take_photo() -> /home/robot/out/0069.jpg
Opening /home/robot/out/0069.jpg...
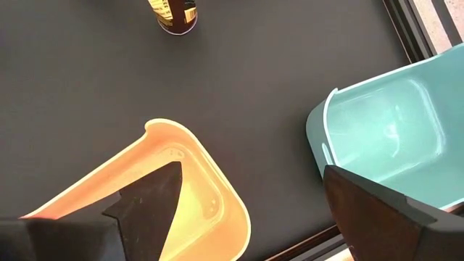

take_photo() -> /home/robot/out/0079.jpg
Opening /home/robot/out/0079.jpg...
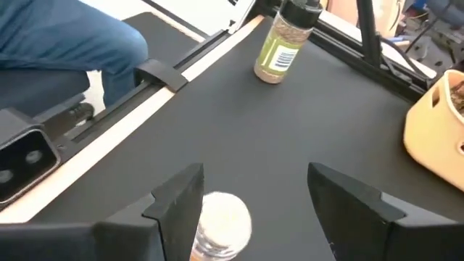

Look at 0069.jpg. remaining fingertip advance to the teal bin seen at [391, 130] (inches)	7.7
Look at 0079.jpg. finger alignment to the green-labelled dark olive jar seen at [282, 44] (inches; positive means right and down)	(+1.8, -2.1)
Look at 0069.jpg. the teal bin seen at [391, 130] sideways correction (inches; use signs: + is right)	+7.9
